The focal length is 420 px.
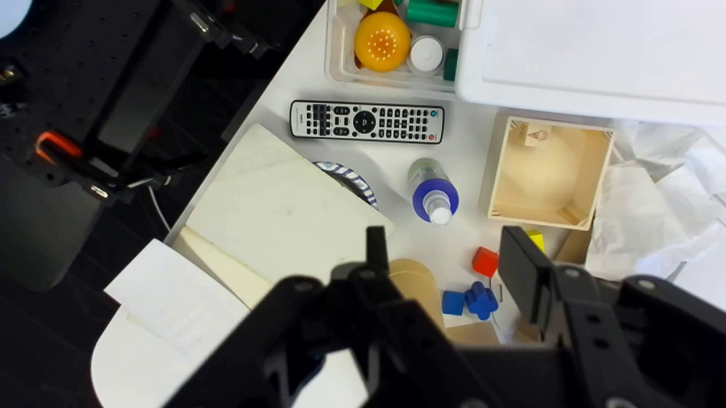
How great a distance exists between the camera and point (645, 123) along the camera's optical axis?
1.803 ft

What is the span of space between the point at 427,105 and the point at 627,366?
0.503 meters

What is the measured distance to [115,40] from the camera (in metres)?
0.418

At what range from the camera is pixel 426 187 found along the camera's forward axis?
0.464m

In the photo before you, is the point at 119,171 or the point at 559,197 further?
the point at 559,197

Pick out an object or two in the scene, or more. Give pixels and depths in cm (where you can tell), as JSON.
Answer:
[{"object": "open wooden tray", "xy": [548, 170], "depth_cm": 58.6}, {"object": "clear bin", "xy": [391, 85]}, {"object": "purple spray bottle", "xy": [435, 192], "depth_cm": 45.6}]

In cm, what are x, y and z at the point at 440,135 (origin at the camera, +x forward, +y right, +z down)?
(56.5, 10.0, -9.5)

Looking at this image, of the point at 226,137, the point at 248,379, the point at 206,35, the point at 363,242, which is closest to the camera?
the point at 248,379

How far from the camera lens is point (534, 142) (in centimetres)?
55.9

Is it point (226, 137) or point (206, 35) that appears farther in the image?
point (226, 137)

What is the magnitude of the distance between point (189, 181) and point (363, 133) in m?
0.920

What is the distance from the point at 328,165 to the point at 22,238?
37.6 centimetres

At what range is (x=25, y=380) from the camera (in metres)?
1.476

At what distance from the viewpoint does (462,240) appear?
0.621 meters

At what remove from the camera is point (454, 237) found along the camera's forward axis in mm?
620

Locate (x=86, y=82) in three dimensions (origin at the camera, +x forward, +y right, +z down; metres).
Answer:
(0.433, -0.292, -0.128)

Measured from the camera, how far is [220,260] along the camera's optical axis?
1.954 feet

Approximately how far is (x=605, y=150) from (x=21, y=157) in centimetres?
68.7
